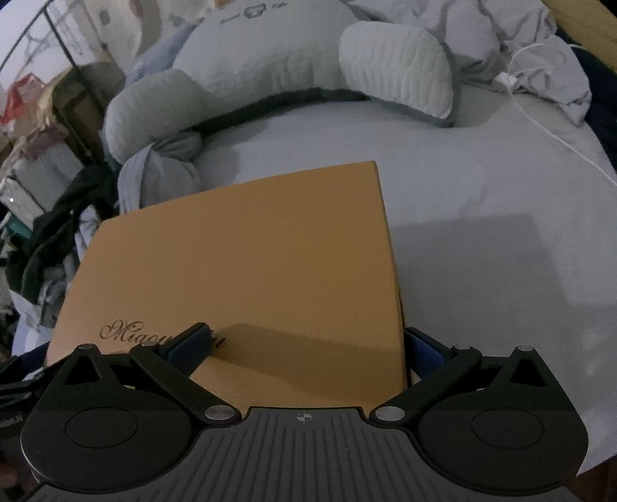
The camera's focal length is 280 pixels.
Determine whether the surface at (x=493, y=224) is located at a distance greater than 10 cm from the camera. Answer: Yes
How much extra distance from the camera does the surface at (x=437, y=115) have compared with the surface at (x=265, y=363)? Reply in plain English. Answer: by 28.9 cm
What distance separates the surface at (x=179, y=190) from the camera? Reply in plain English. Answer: Estimated at 44.8 cm.
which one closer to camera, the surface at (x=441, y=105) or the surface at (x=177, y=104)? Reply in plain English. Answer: Closer: the surface at (x=441, y=105)
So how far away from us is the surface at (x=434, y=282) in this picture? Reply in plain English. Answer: That's 29.8 cm.
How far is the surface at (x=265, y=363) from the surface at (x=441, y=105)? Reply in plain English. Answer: Around 47.2 cm, point to point.
